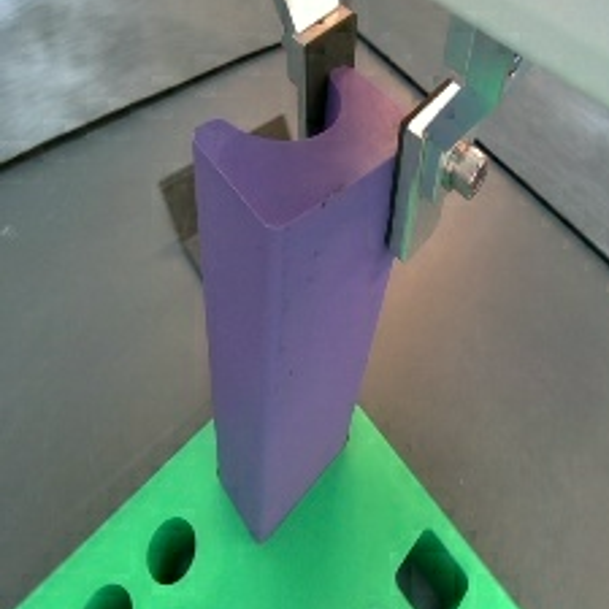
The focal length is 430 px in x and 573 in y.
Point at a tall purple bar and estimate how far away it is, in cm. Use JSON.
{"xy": [296, 261], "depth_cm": 10.4}
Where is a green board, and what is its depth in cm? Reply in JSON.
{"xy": [366, 542], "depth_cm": 20.0}
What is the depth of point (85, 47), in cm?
40.0
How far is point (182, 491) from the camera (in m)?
0.207
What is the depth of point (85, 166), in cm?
38.5
